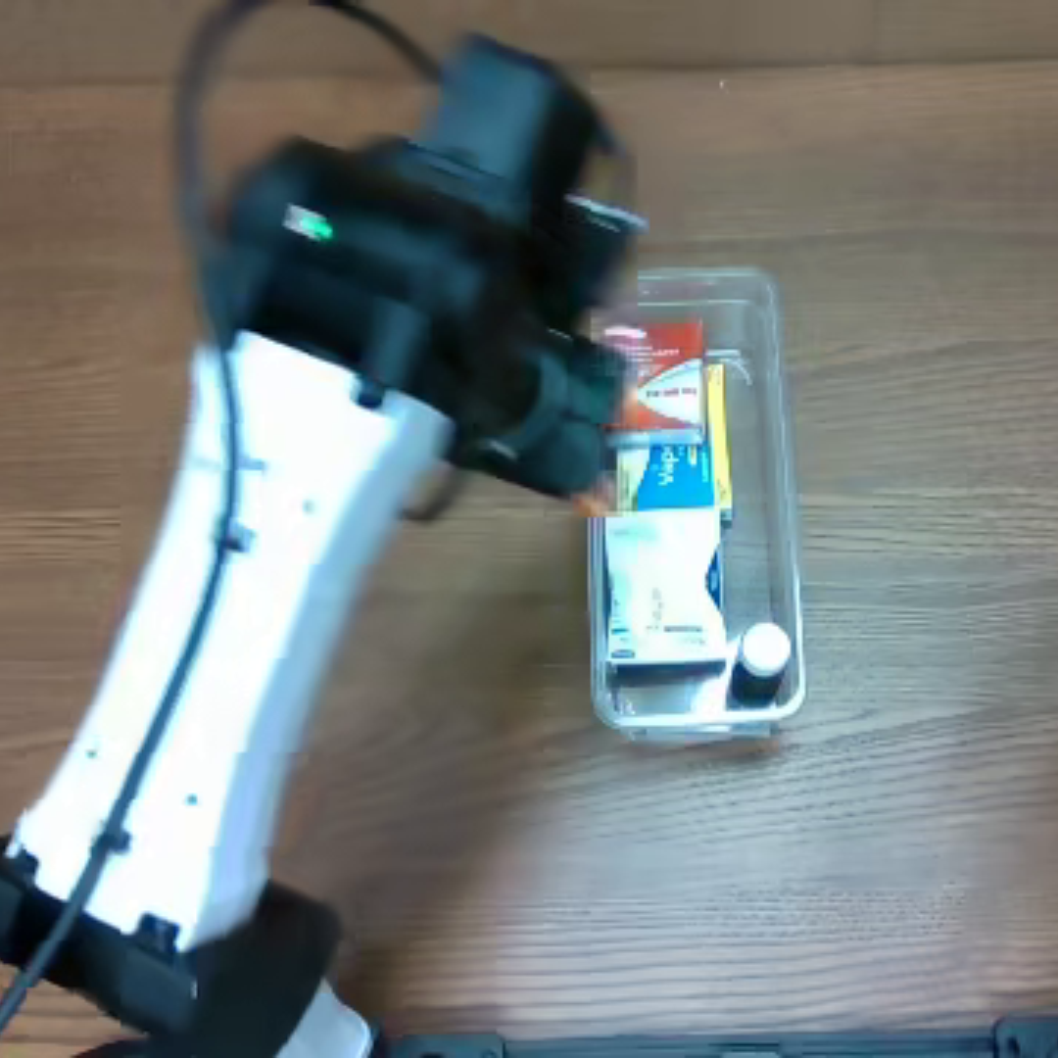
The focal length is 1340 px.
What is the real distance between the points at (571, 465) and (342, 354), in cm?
18.1
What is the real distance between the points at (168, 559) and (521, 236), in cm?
17.1
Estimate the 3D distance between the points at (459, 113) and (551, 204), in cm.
4.5
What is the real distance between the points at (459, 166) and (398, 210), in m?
0.069
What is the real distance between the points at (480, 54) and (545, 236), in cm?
6.6
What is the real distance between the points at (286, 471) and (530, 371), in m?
0.145
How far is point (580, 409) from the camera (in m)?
0.569
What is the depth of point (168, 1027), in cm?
38.5
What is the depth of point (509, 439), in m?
0.550
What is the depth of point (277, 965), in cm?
44.8
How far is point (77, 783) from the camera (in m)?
0.398
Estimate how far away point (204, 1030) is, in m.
0.404
